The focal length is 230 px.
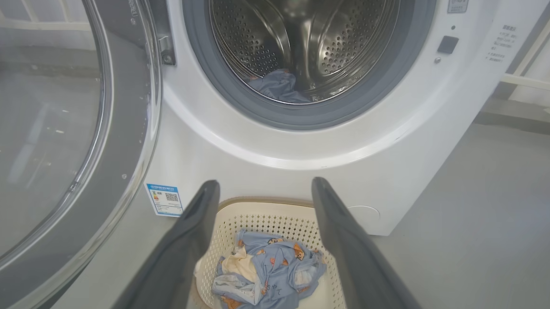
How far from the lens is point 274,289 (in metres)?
0.436

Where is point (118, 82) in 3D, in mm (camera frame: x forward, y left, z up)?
(234, 163, 74)

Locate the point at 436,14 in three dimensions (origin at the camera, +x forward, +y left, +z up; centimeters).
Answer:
(28.7, -20.4, 17.7)

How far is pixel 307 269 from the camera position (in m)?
0.473

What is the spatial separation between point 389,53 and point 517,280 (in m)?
0.629

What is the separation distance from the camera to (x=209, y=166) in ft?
1.445

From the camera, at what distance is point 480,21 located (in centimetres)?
28.2

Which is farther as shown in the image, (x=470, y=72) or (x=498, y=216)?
(x=498, y=216)

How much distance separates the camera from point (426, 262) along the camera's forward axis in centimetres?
55.4

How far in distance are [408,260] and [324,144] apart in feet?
1.203

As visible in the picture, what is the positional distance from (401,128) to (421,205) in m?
0.421

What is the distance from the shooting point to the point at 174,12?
0.287 metres

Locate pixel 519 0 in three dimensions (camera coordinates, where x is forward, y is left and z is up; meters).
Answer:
(0.257, -0.290, 0.182)

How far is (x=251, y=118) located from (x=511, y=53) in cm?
37.4

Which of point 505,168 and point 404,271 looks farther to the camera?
point 505,168

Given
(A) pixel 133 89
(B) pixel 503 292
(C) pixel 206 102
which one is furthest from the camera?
(B) pixel 503 292

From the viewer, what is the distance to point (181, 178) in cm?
46.4

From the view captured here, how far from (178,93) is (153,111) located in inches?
3.10

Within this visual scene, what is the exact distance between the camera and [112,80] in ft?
0.747

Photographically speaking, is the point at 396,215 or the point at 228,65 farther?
the point at 396,215

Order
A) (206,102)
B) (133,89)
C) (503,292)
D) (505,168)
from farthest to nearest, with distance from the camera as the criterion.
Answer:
(505,168) → (503,292) → (206,102) → (133,89)

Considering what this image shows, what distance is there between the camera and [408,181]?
45.1 cm

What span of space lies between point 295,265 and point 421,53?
417mm
